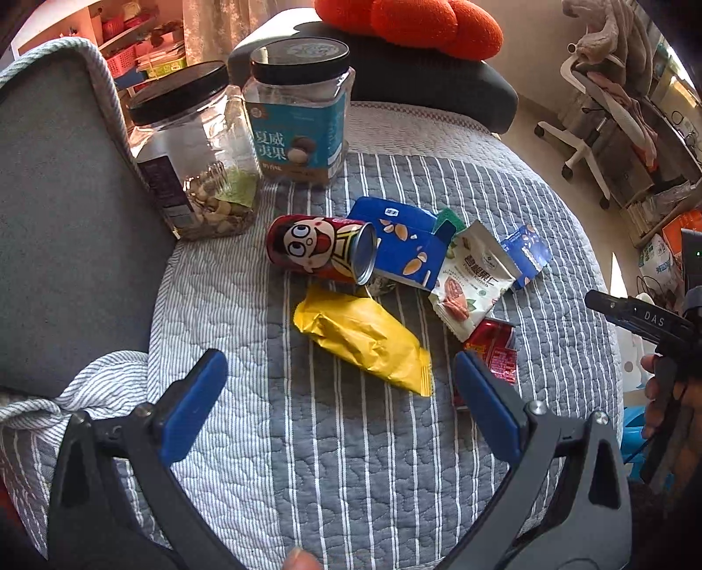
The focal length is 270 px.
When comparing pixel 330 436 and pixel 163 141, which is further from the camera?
pixel 330 436

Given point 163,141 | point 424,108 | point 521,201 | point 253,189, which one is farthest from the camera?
point 424,108

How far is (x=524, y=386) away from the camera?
0.221 m

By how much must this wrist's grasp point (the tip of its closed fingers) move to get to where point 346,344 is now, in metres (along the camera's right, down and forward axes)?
(0.006, 0.015, 0.062)

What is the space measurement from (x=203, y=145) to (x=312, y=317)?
0.169 m

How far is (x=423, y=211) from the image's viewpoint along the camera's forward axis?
241 millimetres

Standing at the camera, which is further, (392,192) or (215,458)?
(392,192)

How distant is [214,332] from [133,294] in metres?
0.083

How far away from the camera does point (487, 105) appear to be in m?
0.385

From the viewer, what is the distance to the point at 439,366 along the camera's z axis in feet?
0.754

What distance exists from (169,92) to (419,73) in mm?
401

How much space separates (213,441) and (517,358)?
0.312m

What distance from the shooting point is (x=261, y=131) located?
23.2 cm

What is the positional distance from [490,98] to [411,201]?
32.9 cm

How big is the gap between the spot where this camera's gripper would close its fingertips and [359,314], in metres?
0.082

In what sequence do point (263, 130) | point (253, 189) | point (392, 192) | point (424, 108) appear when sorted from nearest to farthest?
point (263, 130)
point (253, 189)
point (392, 192)
point (424, 108)

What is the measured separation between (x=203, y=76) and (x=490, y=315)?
341mm

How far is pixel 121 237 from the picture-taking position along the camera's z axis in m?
0.160

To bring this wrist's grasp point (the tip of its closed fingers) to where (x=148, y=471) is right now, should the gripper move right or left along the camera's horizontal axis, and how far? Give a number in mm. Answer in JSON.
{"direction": "left", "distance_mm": 48}

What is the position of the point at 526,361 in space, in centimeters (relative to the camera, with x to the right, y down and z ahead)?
(20.7, 9.4, 23.4)

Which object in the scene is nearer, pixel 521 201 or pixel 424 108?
pixel 521 201

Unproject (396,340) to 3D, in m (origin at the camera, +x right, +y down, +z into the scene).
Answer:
(0.045, 0.050, 0.202)

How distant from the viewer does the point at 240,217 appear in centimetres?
25.6

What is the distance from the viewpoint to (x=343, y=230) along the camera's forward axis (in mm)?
201

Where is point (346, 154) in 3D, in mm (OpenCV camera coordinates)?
(10, -159, 329)

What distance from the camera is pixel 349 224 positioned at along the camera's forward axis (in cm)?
20.4

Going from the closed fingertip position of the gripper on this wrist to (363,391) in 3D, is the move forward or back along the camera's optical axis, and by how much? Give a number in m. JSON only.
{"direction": "forward", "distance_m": 0.084}
